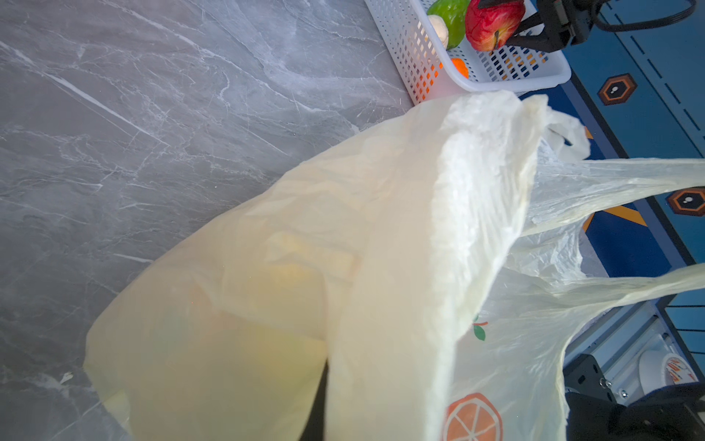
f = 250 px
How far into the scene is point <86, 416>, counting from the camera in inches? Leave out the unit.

7.5

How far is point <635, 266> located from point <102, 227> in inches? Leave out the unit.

31.3

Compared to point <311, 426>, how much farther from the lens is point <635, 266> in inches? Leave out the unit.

15.3

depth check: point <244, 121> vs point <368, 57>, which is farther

point <368, 57>

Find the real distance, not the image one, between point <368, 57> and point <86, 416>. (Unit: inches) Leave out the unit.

20.1

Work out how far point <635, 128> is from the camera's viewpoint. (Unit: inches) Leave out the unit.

16.4

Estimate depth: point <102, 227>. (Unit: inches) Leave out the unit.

9.1

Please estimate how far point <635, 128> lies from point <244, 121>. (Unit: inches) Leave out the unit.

24.6

